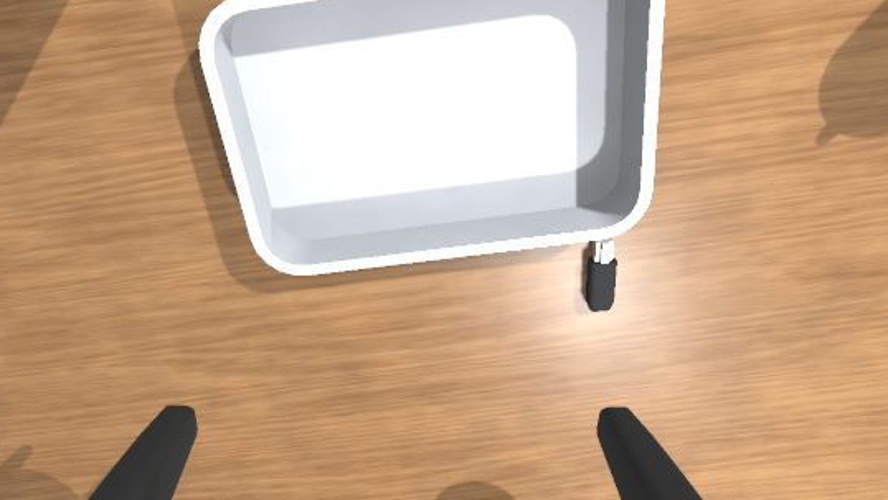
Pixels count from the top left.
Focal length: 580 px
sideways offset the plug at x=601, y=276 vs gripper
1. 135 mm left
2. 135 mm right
2
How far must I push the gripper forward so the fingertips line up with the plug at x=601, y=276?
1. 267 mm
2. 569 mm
1
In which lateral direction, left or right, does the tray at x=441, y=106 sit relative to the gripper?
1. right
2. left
1
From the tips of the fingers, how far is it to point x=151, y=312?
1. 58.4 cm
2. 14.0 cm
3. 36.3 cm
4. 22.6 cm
3
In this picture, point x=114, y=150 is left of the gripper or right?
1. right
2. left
2
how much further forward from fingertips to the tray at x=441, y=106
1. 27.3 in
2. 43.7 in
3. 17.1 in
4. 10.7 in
4
